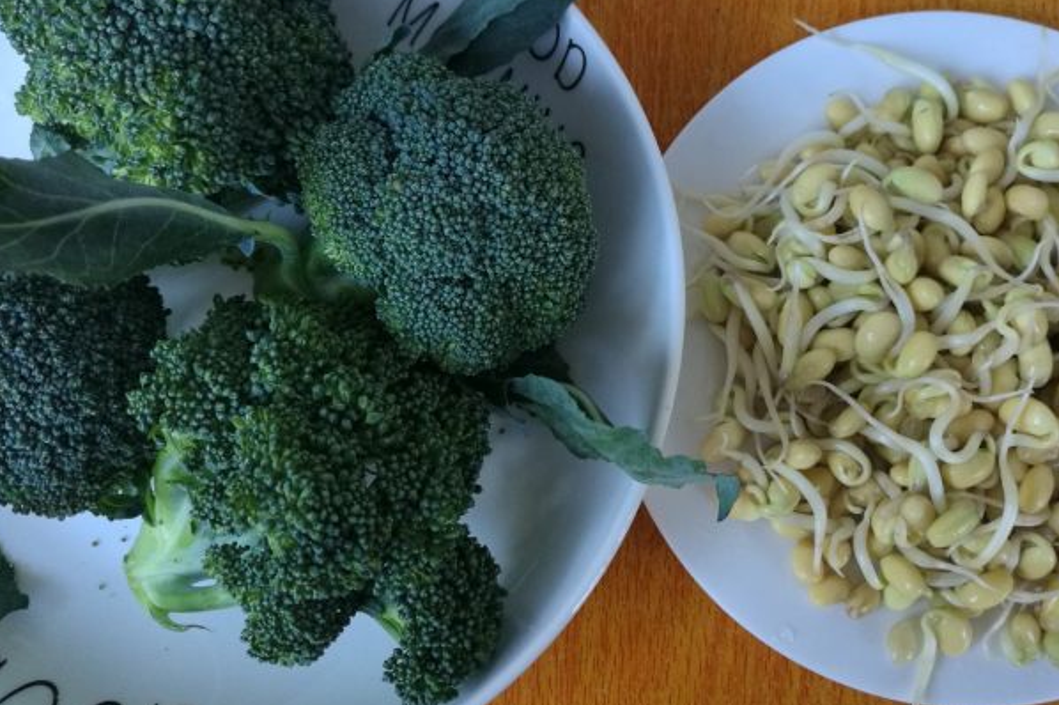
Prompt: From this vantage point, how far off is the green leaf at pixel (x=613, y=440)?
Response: About 35 cm

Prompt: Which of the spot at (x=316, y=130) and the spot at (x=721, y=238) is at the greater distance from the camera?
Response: The spot at (x=721, y=238)

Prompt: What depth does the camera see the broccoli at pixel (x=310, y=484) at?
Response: About 33 cm

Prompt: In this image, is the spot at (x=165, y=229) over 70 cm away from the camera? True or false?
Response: False

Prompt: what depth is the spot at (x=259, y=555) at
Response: About 34 cm

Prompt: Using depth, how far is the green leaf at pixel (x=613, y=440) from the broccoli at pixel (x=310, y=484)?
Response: About 8 cm

